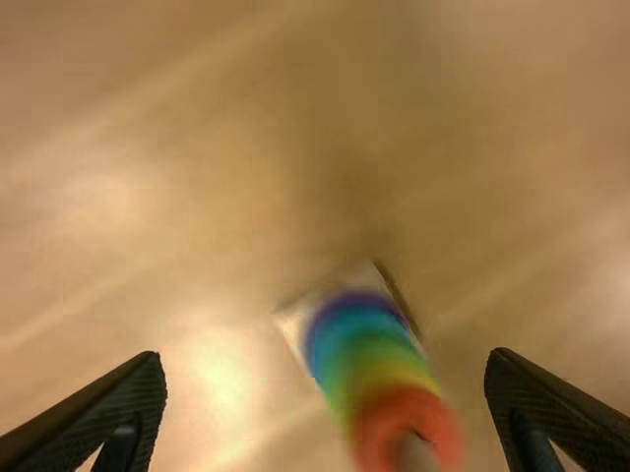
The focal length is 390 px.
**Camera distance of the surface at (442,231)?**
Close to 30.8 cm.

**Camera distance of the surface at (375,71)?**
Close to 30.0 cm.

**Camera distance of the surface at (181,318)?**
Close to 29.5 cm.

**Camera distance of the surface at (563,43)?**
Close to 31.1 cm.

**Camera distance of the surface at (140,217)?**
Close to 29.0 cm.

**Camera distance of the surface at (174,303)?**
Close to 29.4 cm.

